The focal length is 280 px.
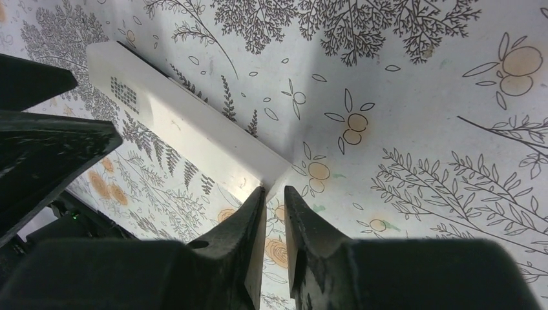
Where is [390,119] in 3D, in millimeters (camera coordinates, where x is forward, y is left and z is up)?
(123, -50, 17)

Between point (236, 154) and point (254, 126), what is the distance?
2.4 cm

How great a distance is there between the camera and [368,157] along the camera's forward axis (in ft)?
0.449

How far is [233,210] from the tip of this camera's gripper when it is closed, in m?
0.074

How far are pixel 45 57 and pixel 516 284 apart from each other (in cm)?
36.1

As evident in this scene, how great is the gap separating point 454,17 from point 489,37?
0.53 inches

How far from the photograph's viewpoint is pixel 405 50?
0.357 feet

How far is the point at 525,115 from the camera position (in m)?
0.098

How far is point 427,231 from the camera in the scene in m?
0.137

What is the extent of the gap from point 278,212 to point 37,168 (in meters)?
0.131

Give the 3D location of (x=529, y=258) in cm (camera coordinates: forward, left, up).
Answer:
(11.8, -10.8, -4.2)

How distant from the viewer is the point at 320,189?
161 millimetres

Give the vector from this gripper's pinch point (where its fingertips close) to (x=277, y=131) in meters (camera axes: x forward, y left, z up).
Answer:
(0.010, -0.001, 0.033)

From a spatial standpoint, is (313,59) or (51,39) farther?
(51,39)

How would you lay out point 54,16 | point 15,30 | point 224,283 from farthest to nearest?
point 15,30, point 54,16, point 224,283

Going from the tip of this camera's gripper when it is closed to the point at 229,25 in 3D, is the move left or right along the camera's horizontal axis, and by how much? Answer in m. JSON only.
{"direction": "left", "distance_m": 0.024}

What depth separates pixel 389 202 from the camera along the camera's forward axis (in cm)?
14.1

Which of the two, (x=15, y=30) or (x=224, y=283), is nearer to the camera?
(x=224, y=283)

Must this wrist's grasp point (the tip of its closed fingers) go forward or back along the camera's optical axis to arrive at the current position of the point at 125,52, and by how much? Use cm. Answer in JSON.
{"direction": "forward", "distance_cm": 3.3}

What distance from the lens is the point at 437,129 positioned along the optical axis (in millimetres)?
115

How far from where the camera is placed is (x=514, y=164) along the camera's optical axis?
10.6 centimetres

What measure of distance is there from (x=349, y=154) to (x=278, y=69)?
0.183 ft

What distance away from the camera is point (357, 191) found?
0.148 meters

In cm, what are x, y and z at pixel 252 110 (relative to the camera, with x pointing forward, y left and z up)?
(16.1, 1.4, 2.8)

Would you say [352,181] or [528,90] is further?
[352,181]

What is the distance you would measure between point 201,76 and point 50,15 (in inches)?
6.69

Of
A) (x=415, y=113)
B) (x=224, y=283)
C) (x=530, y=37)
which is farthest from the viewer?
(x=415, y=113)
